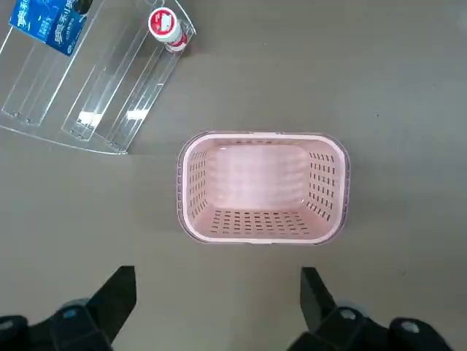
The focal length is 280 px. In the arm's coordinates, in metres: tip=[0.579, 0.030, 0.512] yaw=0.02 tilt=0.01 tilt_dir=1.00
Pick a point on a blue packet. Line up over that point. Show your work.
Blue packet: pixel (55, 22)
Spot straight below the gripper: (233, 176)
Error right in the picture ≈ -0.236 m
Error up in the picture ≈ 0.240 m
Picture right, in the arm's axes = (cos(yaw), sin(yaw)) = (cos(0.02), sin(0.02)) = (1.000, 0.020)
Picture up, in the arm's axes = (-sin(yaw), cos(yaw)) = (-0.020, 1.000)
Move = error right · picture right + error up · picture up = -0.236 · (1.000, 0.020) + 0.240 · (-0.020, 1.000) = (-0.241, 0.235) m
Target = tip + move = (0.579, 0.030) + (-0.241, 0.235) = (0.338, 0.265) m
Distance to move = √((-0.241)² + 0.235²) = 0.337 m
Lined up before the move (within 0.02 m)? 0.337 ≥ 0.02, so no
